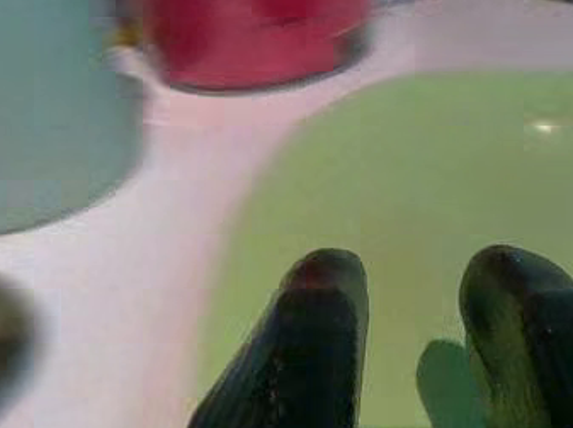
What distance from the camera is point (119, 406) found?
6.11 inches

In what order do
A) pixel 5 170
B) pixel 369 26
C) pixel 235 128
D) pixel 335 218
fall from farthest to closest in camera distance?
1. pixel 369 26
2. pixel 235 128
3. pixel 5 170
4. pixel 335 218

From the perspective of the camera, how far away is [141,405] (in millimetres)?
154

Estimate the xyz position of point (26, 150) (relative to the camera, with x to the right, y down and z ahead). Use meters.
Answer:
(-0.078, -0.019, 0.218)

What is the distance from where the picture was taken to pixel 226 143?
10.18 inches

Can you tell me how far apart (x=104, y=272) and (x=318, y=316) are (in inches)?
5.31

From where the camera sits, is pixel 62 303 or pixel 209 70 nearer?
pixel 62 303

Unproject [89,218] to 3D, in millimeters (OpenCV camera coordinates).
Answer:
(-63, 1, 228)

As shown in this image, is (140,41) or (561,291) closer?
(561,291)

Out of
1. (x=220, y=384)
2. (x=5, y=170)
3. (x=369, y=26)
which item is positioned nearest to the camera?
(x=220, y=384)

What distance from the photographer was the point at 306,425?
6.3 centimetres

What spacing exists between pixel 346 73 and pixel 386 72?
0.018 m

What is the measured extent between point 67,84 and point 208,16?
8.1 centimetres

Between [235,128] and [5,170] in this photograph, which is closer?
[5,170]

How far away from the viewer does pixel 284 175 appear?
0.646ft

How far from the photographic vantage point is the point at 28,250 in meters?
0.217

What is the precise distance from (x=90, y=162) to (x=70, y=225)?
22 mm

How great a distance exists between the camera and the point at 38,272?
8.09 inches

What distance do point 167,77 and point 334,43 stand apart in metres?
0.076

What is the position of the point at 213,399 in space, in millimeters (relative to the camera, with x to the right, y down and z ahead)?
(-7, 19, 70)

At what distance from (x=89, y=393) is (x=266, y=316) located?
0.303 ft

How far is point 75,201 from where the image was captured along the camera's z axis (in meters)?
0.231

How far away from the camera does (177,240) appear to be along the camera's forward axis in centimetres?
20.7
